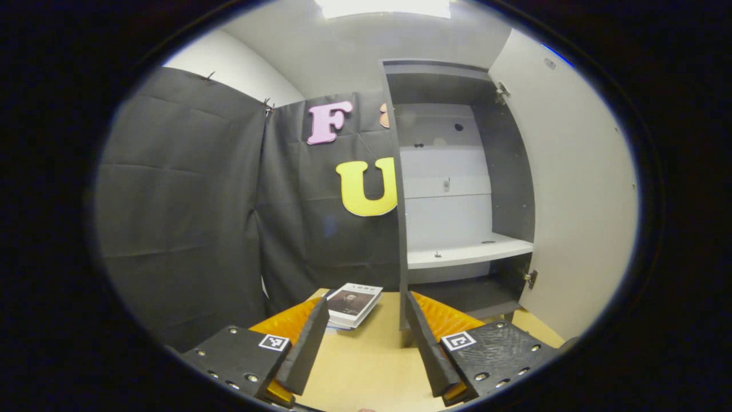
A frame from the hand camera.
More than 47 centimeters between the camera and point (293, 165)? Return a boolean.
true

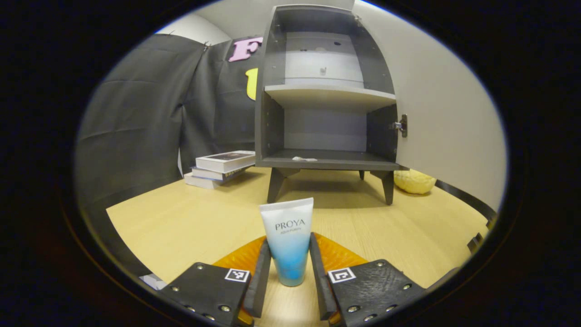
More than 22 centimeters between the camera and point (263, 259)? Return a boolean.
false

